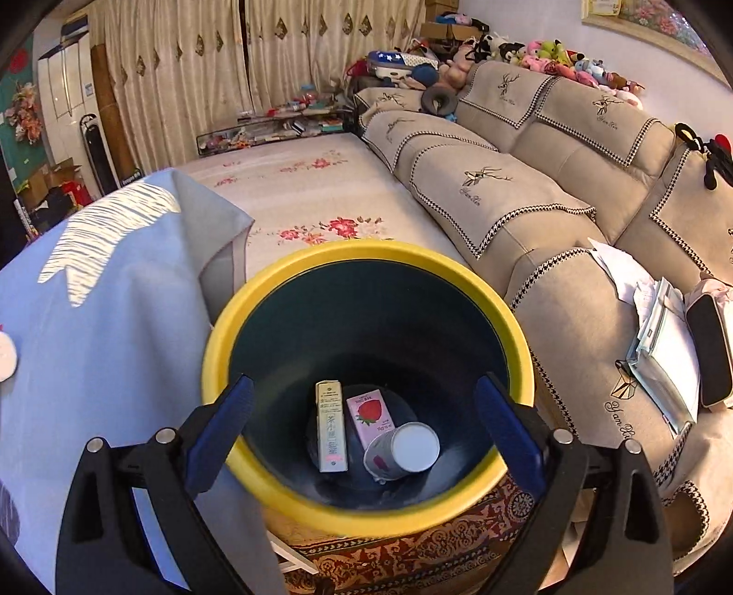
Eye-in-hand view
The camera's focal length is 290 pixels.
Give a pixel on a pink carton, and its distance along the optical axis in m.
column 369, row 416, 0.349 m
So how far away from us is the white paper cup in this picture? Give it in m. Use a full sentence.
From the viewpoint of this photo, the white paper cup is 0.252 m away.
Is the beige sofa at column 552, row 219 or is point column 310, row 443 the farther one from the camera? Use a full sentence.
Comparing how far the beige sofa at column 552, row 219 and point column 310, row 443 are from the camera, the farther is the beige sofa at column 552, row 219.
